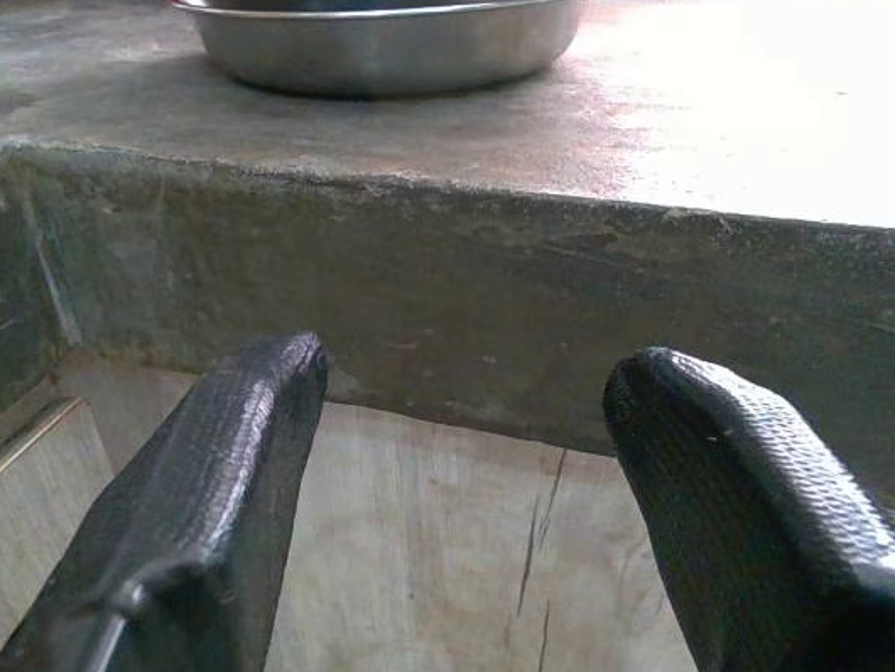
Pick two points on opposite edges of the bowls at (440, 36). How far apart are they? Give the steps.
Actual size: about 13.3 cm
Endpoints: (203, 44), (574, 32)
Size in pixels = sqrt((574 - 203)^2 + (44 - 32)^2) = 371 px
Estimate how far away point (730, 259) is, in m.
0.154
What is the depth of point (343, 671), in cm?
35.7
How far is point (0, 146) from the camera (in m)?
0.203
